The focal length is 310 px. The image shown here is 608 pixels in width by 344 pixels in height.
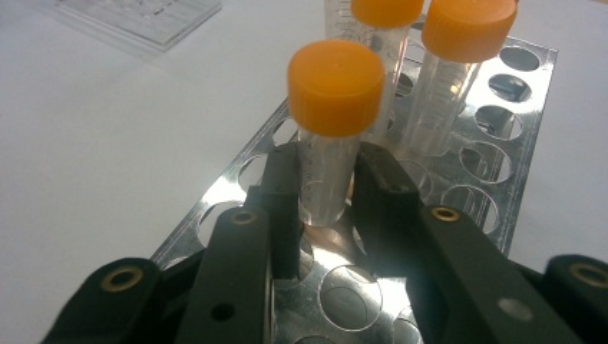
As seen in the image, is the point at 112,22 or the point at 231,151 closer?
the point at 231,151

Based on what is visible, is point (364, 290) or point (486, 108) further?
point (486, 108)

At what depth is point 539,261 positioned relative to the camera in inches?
6.87

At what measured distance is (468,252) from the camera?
0.199 ft

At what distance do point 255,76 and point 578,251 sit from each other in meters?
0.244

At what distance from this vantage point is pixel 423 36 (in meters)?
0.086

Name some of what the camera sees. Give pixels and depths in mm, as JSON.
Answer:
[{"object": "rack", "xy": [494, 172], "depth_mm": 116}]

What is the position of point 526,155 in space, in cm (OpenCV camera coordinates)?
(8.7, -0.6, 12.1)

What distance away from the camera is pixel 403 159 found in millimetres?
120

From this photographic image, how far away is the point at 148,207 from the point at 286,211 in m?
0.150

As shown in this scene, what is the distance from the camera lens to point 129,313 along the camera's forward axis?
0.166 ft

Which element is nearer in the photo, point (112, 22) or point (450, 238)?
point (450, 238)

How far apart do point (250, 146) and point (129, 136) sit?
143 millimetres

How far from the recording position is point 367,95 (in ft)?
0.182

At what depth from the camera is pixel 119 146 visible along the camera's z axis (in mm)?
217

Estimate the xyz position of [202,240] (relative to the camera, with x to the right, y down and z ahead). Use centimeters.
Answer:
(-3.0, 2.1, 9.4)

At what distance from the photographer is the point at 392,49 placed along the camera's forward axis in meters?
0.096

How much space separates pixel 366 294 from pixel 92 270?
159mm
